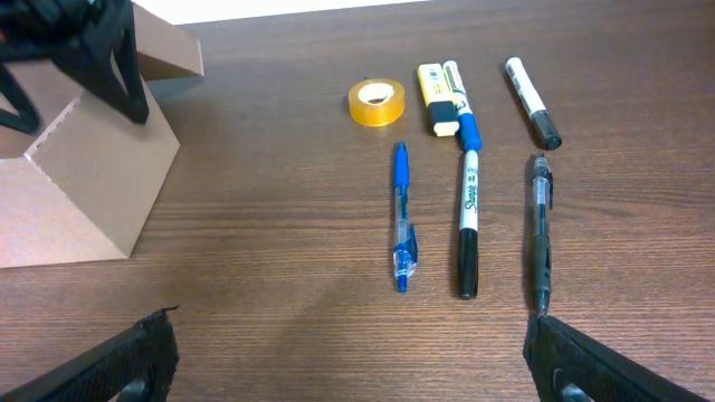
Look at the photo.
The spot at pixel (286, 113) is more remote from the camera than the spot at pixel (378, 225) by 10.6 centimetres.
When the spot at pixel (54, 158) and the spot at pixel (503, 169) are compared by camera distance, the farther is the spot at pixel (503, 169).
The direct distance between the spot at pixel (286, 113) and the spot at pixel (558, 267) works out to 28.2 centimetres.
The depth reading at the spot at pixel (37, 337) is 23.4 centimetres.
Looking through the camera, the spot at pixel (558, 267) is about 23.6 centimetres away.
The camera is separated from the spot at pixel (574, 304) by 21.9 centimetres.
